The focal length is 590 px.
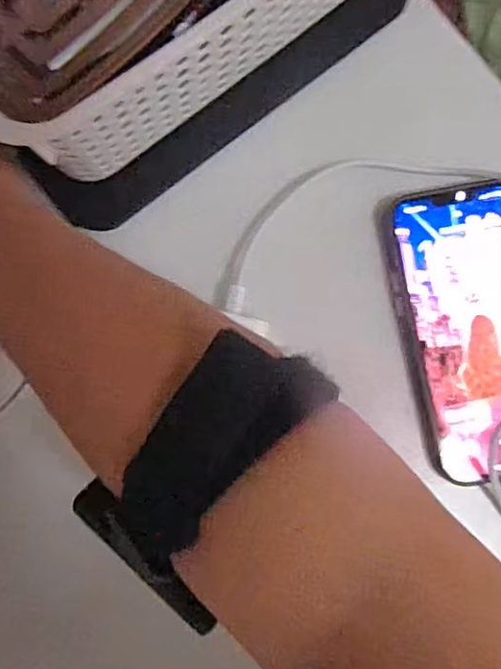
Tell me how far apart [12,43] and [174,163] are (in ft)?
0.407

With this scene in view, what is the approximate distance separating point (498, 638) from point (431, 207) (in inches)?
9.21

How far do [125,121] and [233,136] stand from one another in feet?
0.280

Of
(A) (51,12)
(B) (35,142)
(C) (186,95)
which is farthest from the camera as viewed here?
(C) (186,95)

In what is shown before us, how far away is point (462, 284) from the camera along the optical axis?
325mm

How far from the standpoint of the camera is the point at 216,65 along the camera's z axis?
28.4 cm

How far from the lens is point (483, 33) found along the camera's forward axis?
41.1 centimetres

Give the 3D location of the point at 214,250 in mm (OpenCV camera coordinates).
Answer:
(-22, -51, 354)

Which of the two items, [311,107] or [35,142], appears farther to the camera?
[311,107]

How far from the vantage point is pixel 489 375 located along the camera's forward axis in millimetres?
324

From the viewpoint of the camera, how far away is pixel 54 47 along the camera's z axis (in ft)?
0.719

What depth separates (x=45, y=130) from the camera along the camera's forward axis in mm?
231

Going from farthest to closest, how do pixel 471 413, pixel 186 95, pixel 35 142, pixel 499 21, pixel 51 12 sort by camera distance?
pixel 499 21, pixel 471 413, pixel 186 95, pixel 35 142, pixel 51 12

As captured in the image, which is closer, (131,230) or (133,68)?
(133,68)

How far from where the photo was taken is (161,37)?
0.230 meters

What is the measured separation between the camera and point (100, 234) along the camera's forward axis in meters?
0.329

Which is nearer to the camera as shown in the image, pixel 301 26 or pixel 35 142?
pixel 35 142

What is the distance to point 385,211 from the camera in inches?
12.98

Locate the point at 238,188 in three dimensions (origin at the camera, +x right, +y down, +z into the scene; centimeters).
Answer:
(-0.7, -8.7, 34.6)

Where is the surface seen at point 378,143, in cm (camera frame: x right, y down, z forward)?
(7.8, -11.6, 35.1)

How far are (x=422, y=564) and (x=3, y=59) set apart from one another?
22.6 centimetres

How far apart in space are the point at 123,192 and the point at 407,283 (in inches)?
6.55

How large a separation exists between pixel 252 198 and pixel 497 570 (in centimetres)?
24.9
